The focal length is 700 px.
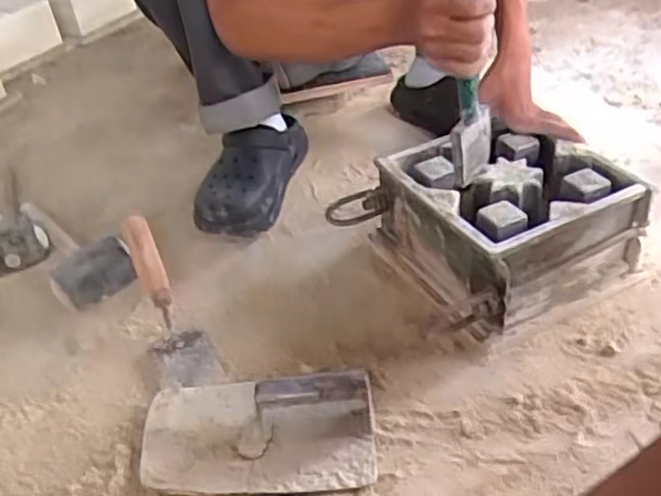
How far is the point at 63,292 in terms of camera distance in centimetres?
85.2

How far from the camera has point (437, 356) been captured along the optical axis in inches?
29.93

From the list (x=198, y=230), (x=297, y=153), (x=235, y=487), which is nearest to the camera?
(x=235, y=487)

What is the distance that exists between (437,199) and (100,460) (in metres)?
0.433

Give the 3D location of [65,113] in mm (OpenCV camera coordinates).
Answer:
(-477, -243, 1284)

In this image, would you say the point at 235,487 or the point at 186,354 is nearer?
the point at 235,487

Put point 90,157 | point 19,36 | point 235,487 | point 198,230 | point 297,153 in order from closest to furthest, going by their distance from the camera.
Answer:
point 235,487, point 198,230, point 297,153, point 90,157, point 19,36

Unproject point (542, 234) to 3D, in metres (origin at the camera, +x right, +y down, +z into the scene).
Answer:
(0.218, -0.014, 0.711)

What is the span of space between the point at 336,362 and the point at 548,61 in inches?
34.93

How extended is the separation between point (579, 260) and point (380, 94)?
541mm

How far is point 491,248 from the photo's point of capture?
0.691 meters

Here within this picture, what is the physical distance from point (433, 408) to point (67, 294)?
458 mm

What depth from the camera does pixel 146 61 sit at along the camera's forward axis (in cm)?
139.8

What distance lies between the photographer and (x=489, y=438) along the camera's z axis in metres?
0.669

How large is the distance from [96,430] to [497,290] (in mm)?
432

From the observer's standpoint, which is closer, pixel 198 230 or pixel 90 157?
pixel 198 230

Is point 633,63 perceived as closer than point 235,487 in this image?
No

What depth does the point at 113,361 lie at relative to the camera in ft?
2.671

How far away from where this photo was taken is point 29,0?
1.490m

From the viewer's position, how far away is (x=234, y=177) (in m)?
0.958

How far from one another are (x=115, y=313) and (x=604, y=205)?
589mm

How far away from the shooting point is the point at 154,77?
1.342 metres

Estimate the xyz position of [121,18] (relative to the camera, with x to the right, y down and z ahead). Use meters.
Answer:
(-0.444, -0.489, 1.510)
